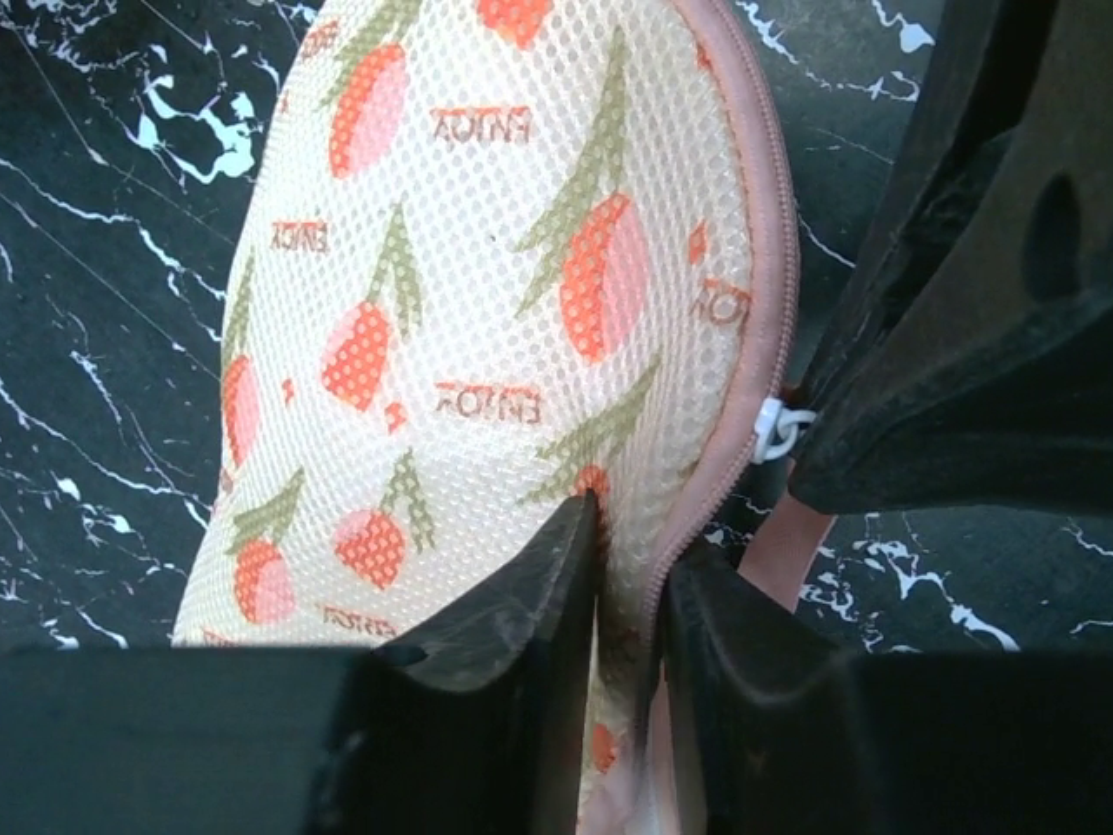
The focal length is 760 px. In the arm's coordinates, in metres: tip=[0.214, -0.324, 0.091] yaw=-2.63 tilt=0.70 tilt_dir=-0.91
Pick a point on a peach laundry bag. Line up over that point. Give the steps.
Peach laundry bag: at (512, 308)
Spot straight below the gripper: (625, 519)
Error right in the image ≈ -0.022 m
Error up in the image ≈ 0.041 m
Image right, in the arm's axes = (cos(yaw), sin(yaw)) = (cos(-2.63), sin(-2.63)) = (-0.872, -0.490)
Image up, in the arm's axes = (-sin(yaw), cos(yaw)) = (0.490, -0.872)
Move = error right · image right + error up · image up = -0.022 · (-0.872, -0.490) + 0.041 · (0.490, -0.872) = (0.039, -0.025) m
New position = tip + move = (0.214, -0.324) + (0.039, -0.025) = (0.253, -0.349) m
Length of the move = √(0.039² + (-0.025)²) = 0.046 m
Lined up before the move (within 0.02 m)? 0.046 ≥ 0.02, so no
